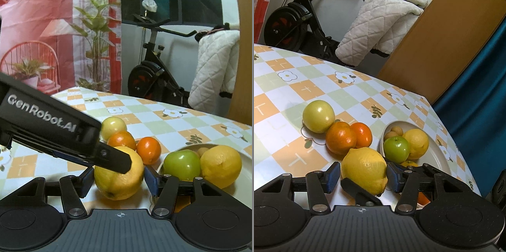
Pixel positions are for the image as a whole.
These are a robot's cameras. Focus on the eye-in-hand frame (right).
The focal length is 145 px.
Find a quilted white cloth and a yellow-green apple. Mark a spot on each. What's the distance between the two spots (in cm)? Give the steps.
Quilted white cloth: at (377, 33), depth ≈ 62.8 cm
Yellow-green apple: at (318, 116), depth ≈ 18.9 cm
Offset across the image ≈ 51.0 cm
Depth offset = 62.8 - 18.9 = 43.9 cm
Straight-line distance = √(offset across the image² + depth offset²) = √(51.0² + 43.9²) = 67.3 cm
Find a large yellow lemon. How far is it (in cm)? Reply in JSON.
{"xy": [364, 168], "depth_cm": 14.6}
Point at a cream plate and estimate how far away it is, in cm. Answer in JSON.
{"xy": [439, 157], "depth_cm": 31.7}
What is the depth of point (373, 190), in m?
0.145
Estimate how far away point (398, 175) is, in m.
0.110
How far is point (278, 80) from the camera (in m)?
0.243
